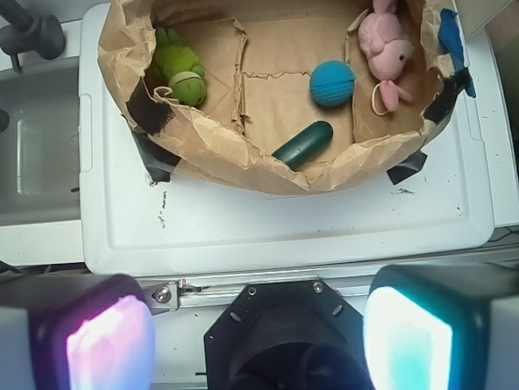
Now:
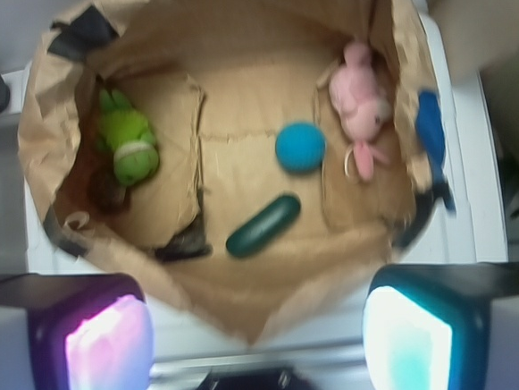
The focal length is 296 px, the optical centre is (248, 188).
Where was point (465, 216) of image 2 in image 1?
[480, 152]
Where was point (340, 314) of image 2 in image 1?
[367, 235]
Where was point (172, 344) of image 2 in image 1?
[212, 260]
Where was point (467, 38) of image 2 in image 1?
out of view
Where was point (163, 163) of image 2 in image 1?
[208, 96]
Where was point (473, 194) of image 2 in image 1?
[487, 134]
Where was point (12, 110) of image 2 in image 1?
[68, 55]
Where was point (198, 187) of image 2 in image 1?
[241, 116]
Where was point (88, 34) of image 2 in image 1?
out of view
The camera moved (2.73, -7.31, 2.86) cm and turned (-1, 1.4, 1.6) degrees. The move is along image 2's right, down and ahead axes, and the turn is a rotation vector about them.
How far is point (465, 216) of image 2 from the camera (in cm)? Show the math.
Match in image 1: (480, 152)
Lens distortion: too large to triangulate
Estimated depth ~ 26.0 cm
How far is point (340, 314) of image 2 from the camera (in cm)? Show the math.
Match in image 1: (367, 235)
Lens distortion: small
Corrected for the turn = (367, 235) rotated by (1, -1.4, -1.6) degrees = (360, 226)
Shift in y = 226 - 314 = -88 px
Pixels from centre = 226 - 188 = 38 px
Depth = (focal length * move down - pixels from centre * move ahead) / shift = (296 * (-7.31) - 38 * 2.86) / (-88) = (-2163.76 - 108.68) / (-88) = -2272.44 / (-88) = 25.8 cm
